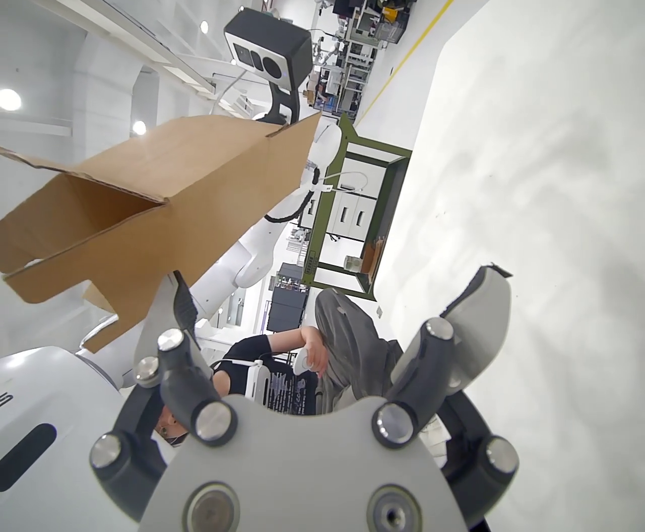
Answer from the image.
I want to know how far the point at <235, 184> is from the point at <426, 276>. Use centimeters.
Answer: 35
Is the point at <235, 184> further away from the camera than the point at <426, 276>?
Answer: No.
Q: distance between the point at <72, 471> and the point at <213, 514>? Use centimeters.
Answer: 32
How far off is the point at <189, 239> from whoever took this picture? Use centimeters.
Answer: 14
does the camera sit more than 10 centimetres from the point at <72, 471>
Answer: Yes.
